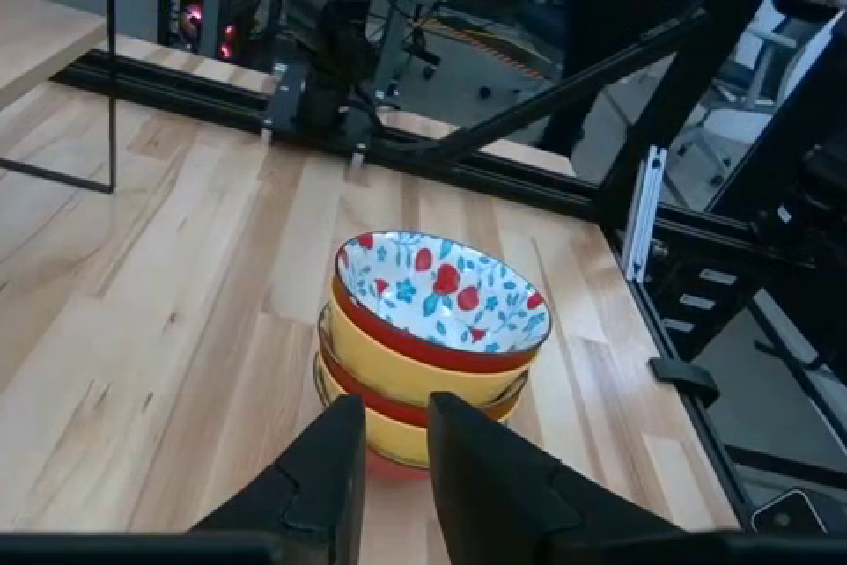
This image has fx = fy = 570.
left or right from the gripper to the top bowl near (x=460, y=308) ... Right.
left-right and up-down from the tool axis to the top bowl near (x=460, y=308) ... Right 6 centimeters, down 6 centimeters.
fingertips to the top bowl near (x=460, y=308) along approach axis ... 24 centimeters.
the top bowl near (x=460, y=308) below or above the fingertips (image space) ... Above.
